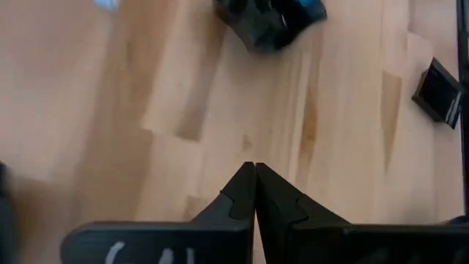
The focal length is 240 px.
TCP to the small square plate at pixel (438, 89) along tool axis (inches): 7.2
vertical aim offset for the small square plate at pixel (438, 89), gripper frame (inches; use signs: + is up): 0.4
the small square plate at pixel (438, 89) lateral position vs fingertips (inches; count right as positive): 9.0
